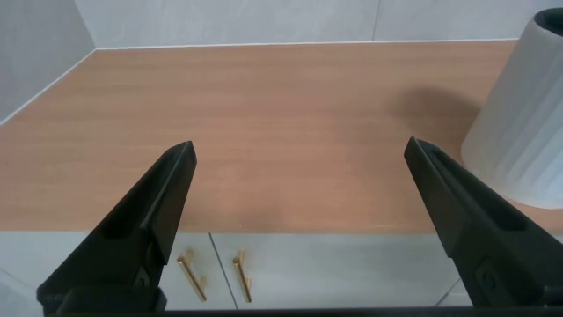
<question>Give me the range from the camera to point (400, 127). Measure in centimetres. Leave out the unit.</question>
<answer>51.4</answer>
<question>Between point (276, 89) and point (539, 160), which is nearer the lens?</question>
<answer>point (539, 160)</answer>
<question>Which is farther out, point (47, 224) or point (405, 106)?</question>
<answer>point (405, 106)</answer>
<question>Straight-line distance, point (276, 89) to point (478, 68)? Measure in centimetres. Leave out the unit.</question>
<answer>48.9</answer>
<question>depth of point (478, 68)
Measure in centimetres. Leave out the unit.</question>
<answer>67.9</answer>
